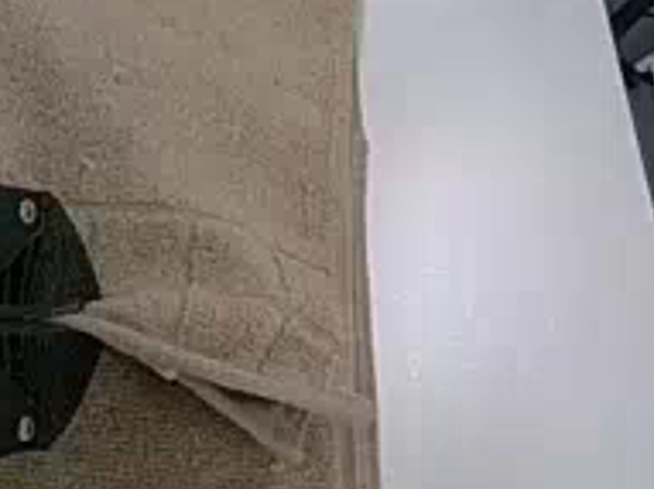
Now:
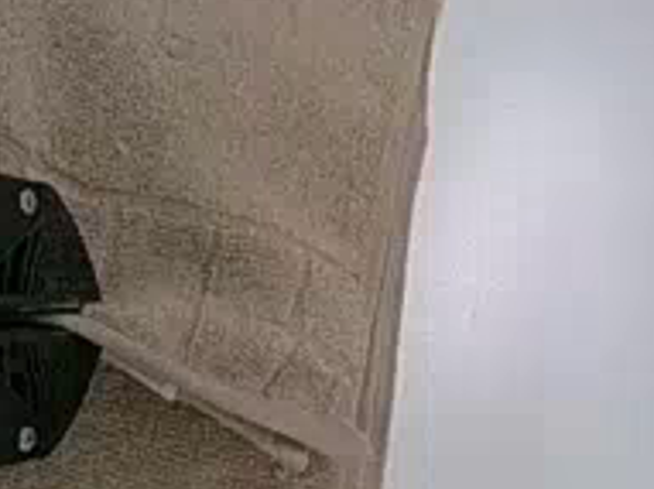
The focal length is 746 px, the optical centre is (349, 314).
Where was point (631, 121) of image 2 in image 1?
[550, 80]
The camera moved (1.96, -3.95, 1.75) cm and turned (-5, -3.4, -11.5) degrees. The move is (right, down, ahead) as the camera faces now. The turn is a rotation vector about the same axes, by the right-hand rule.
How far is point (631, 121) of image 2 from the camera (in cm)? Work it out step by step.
In image 1: (550, 80)
Lens distortion: small
With the camera's turn undone = (550, 80) rotated by (5, 3.4, 11.5) degrees = (657, 53)
Disparity in y = 53 - 121 = -68 px
Pixels from centre = 53 - 314 = -261 px
Depth = (focal length * move down - pixels from centre * move ahead) / disparity = (746 * (-3.95) - (-261) * 1.75) / (-68) = (-2946.7 - (-456.75)) / (-68) = -2489.95 / (-68) = 36.6 cm
